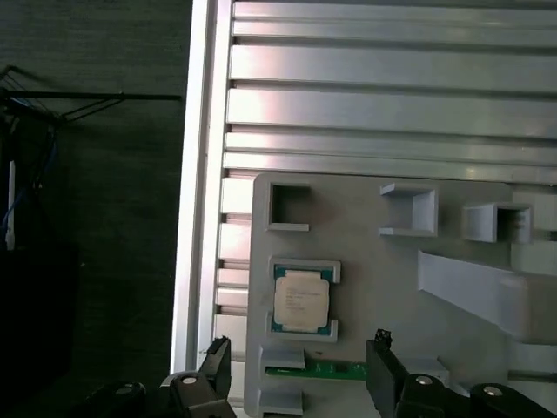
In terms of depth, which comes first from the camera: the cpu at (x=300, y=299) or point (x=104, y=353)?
The cpu at (x=300, y=299)

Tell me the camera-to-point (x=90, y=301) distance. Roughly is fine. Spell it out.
One thousand one hundred fifty-nine millimetres

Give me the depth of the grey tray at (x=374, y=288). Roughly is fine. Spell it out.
Two hundred eighty-nine millimetres

